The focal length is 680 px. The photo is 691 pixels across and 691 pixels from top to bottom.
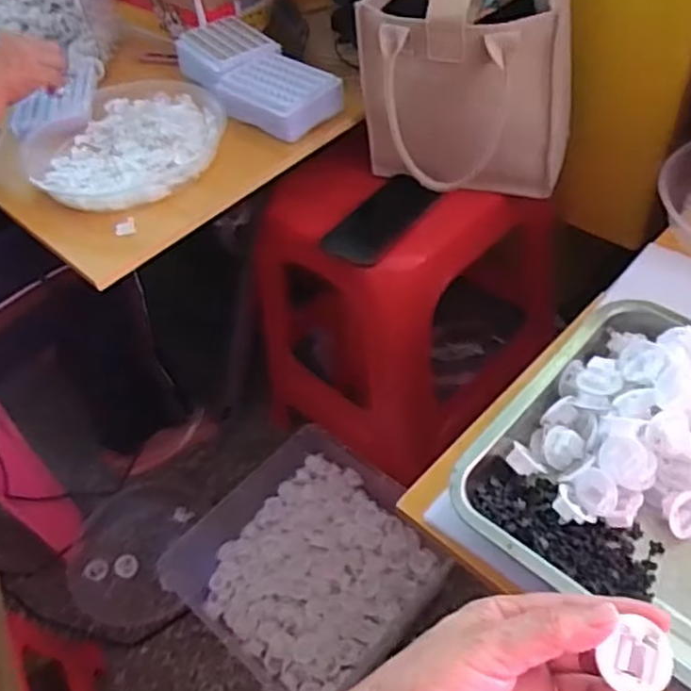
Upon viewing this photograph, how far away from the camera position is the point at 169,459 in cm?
133.0

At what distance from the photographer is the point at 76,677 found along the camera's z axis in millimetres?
1064

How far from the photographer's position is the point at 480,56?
71.4cm

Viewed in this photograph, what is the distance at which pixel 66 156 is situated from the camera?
957mm

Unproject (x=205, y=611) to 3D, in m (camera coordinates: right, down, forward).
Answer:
(-0.217, 0.415, 1.064)

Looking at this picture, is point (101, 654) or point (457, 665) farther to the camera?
point (101, 654)

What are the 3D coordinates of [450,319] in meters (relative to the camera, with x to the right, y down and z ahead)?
(0.213, -0.054, 1.373)

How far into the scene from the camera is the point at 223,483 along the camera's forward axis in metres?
1.262

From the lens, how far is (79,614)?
3.879 ft

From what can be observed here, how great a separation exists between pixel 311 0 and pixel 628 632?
101.8 centimetres

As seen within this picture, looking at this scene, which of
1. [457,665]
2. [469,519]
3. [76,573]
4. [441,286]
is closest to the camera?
[457,665]

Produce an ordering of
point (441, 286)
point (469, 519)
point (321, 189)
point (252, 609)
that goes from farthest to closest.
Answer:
point (252, 609)
point (321, 189)
point (441, 286)
point (469, 519)

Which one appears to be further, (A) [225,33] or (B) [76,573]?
(B) [76,573]

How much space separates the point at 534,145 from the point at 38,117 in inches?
28.28

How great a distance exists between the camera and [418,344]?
2.976ft

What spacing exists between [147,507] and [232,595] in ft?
1.081

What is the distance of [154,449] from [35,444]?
22.4 centimetres

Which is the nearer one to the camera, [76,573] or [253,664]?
[253,664]

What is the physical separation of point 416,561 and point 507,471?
1.778 ft

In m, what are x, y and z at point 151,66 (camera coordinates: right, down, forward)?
(-0.324, -0.466, 1.141)

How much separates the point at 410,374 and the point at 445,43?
431 millimetres

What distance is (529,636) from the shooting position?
30.2 cm

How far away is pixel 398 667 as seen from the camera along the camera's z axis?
31.3 centimetres
